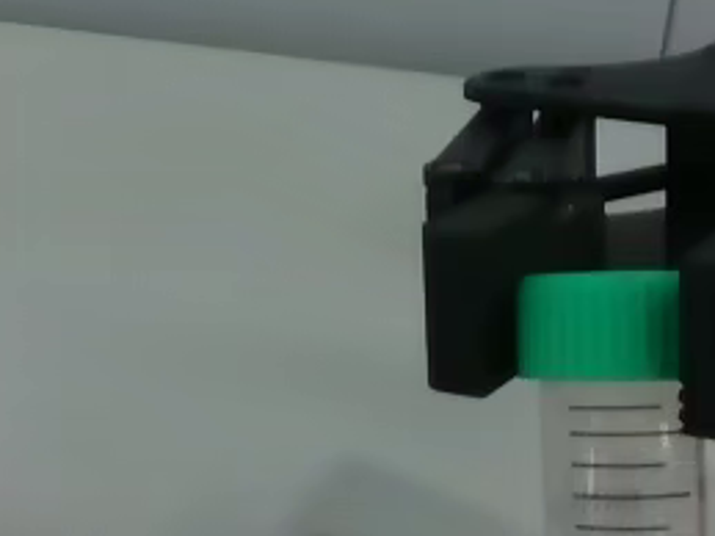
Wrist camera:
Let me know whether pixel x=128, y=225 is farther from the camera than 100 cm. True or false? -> false
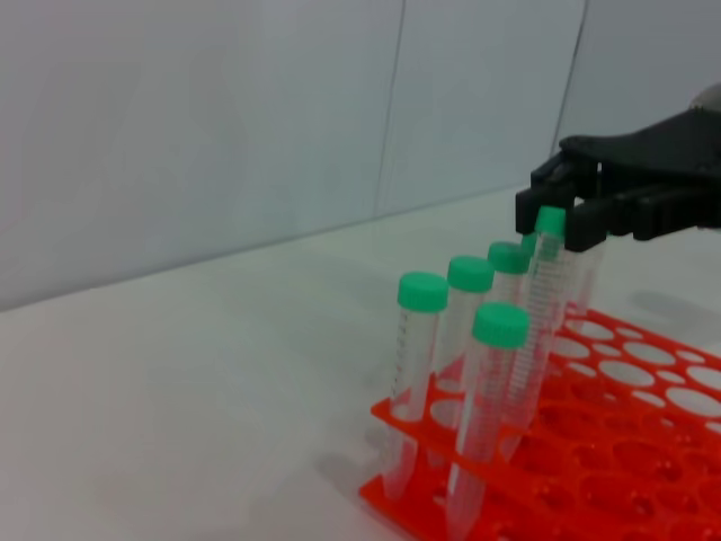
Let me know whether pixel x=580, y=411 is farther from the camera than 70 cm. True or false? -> false
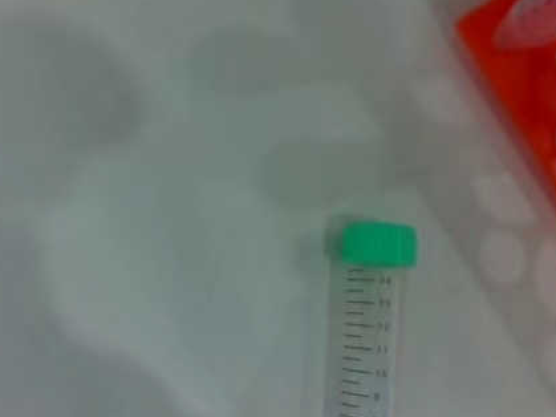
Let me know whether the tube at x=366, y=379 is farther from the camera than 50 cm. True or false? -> false
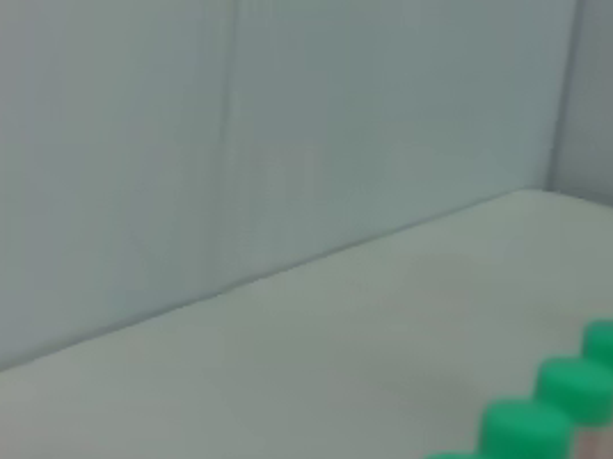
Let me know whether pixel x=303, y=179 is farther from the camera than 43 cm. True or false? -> true
